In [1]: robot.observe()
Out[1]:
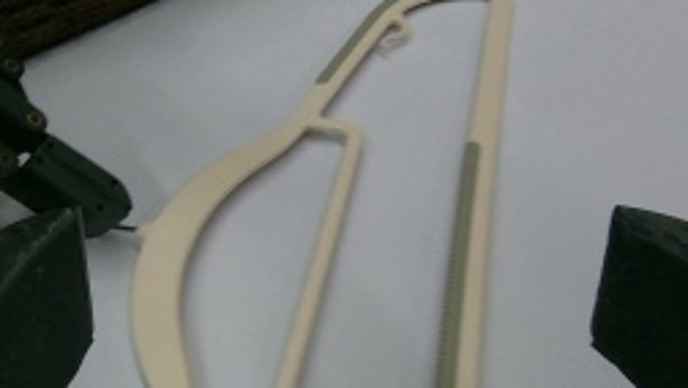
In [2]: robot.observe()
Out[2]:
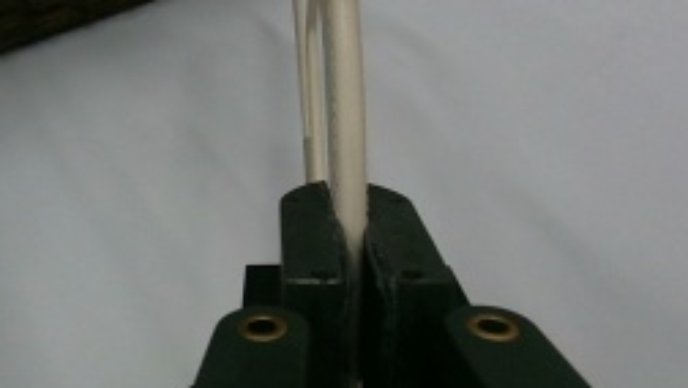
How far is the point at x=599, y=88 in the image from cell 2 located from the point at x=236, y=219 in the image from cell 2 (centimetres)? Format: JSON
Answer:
{"estimate_cm": 20.6}
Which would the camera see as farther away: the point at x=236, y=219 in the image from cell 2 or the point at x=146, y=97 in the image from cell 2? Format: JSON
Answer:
{"estimate": "point at x=146, y=97 in the image from cell 2"}
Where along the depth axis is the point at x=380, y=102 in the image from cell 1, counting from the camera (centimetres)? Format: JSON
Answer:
{"estimate_cm": 28.3}
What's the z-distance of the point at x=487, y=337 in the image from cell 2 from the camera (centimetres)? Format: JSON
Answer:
{"estimate_cm": 7.1}
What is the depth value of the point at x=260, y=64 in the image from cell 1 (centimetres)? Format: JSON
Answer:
{"estimate_cm": 30.7}
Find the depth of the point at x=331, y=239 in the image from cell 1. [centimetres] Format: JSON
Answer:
{"estimate_cm": 22.8}
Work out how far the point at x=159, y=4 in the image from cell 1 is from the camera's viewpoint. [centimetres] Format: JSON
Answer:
{"estimate_cm": 35.2}
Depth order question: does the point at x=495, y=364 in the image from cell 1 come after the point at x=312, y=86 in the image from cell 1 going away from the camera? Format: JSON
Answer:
{"estimate": false}
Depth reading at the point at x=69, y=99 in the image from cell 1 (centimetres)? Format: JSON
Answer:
{"estimate_cm": 29.4}
